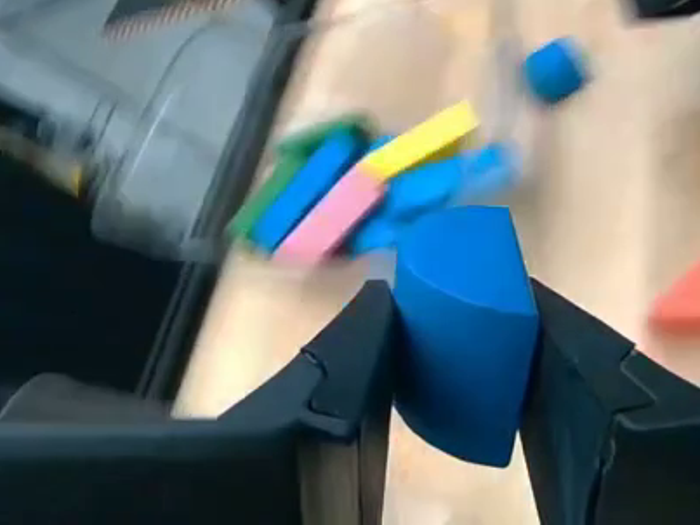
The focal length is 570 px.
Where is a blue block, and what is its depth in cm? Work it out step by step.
Pixel: (336, 157)
Endpoints: (254, 244), (354, 135)
Span in pixels = √((354 − 254)² + (244 − 135)²) = 148 px
Actual span ≈ 10.1 cm
Depth = focal length × actual span ÷ span in pixels = 570 × 10.1 ÷ 148 = 38.9 cm
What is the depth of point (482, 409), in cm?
8.6
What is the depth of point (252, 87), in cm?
49.3
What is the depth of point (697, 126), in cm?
30.2
